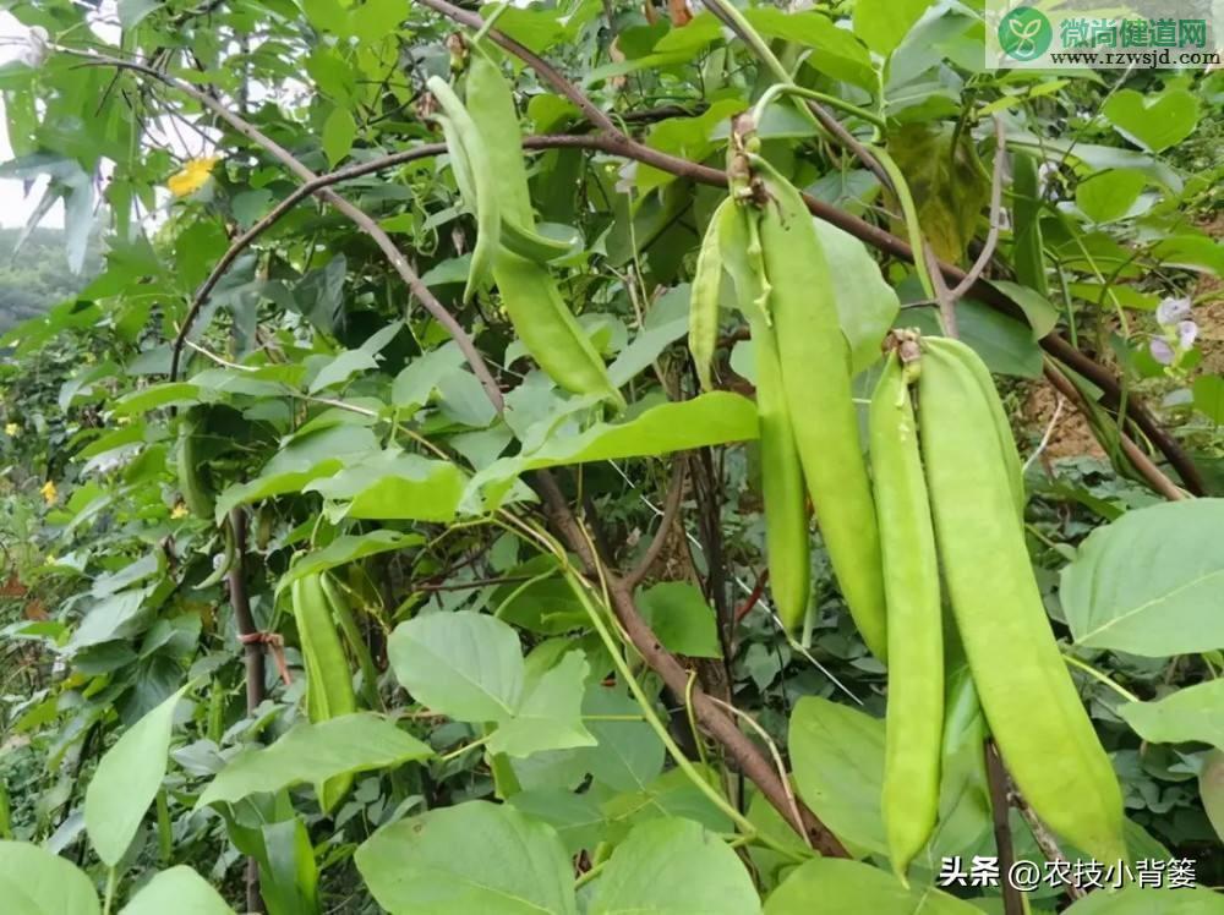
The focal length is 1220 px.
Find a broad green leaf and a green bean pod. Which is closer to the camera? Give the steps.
Broad green leaf: at (633, 438), depth ≈ 61.1 cm
Green bean pod: at (906, 620), depth ≈ 54.7 cm
Compare the depths: 54.7 < 61.1
Closer: green bean pod
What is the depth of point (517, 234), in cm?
75.7
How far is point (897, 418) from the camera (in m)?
0.561
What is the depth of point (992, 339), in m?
0.873
